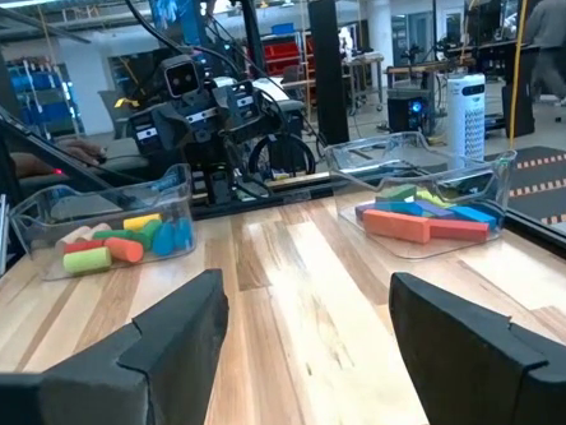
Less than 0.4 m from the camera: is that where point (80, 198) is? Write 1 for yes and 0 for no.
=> 0
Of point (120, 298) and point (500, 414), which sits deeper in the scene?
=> point (120, 298)
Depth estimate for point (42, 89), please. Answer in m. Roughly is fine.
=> about 4.49 m
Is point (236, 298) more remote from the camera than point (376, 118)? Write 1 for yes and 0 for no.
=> 0
